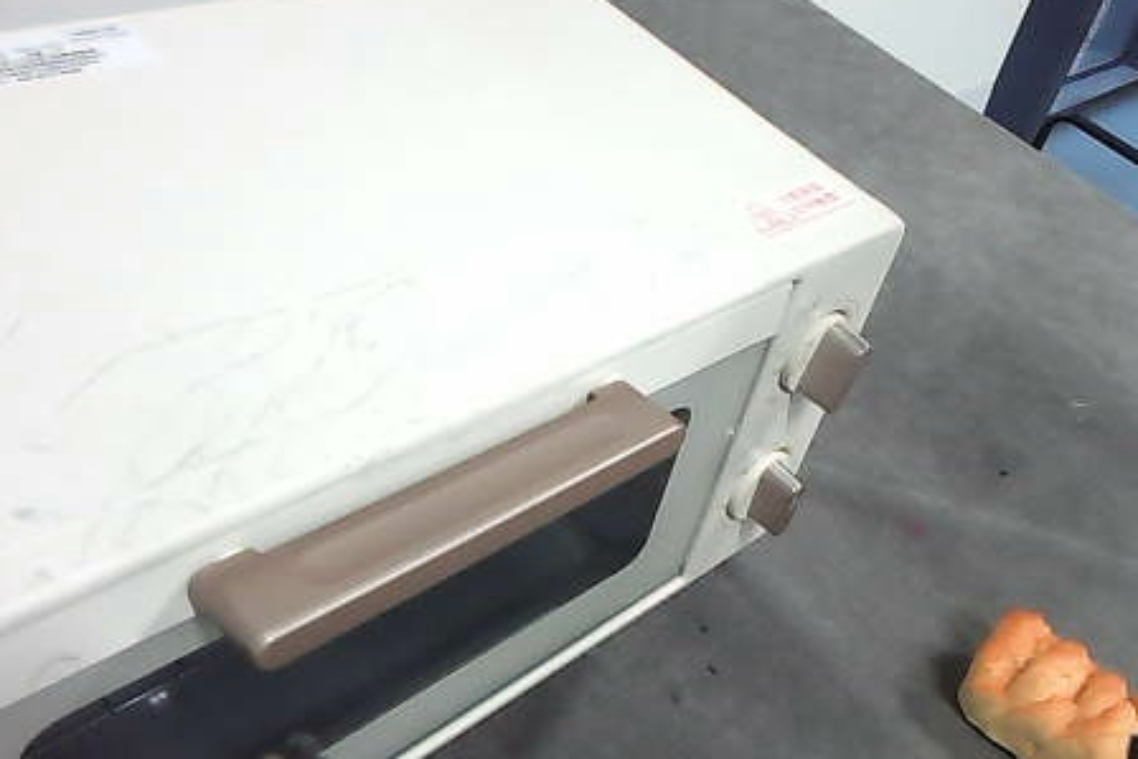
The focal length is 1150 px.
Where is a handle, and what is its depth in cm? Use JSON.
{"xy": [301, 595], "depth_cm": 25.8}
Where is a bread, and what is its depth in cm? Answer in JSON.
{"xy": [1035, 696], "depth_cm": 50.5}
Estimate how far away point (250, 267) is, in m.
0.309
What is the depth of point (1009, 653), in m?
0.523
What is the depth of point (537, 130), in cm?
39.5
